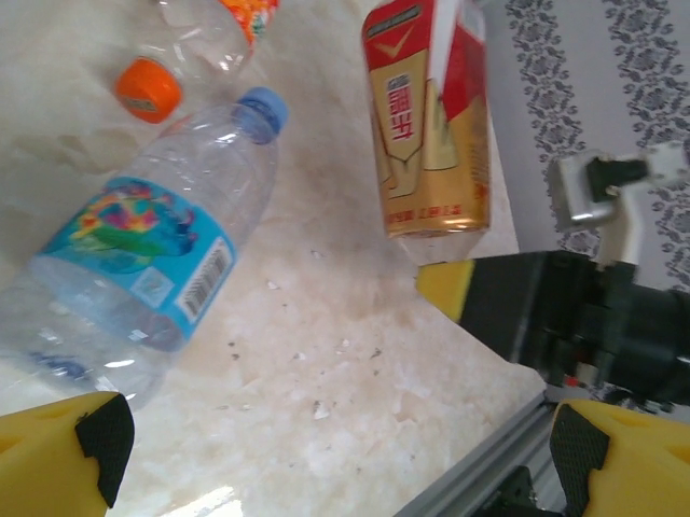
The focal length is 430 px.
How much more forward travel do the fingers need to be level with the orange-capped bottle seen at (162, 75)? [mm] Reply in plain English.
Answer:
Looking down the gripper's axis, the fingertips are behind the orange-capped bottle seen at (162, 75) by 174 mm.
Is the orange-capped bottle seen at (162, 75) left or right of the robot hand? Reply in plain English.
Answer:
The lateral correction needed for the orange-capped bottle seen at (162, 75) is to the left.
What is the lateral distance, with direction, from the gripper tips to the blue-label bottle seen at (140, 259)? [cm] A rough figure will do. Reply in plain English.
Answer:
With respect to the gripper tips, the lateral displacement of the blue-label bottle seen at (140, 259) is 8 cm to the left.
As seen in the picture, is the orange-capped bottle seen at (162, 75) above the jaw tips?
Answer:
Yes.
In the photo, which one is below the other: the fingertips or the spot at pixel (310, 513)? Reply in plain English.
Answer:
In the photo, the spot at pixel (310, 513) is below the fingertips.
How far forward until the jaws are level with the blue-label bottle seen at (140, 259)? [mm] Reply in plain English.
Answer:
The blue-label bottle seen at (140, 259) lies ahead of the gripper tips, along the gripper axis, by 77 mm.
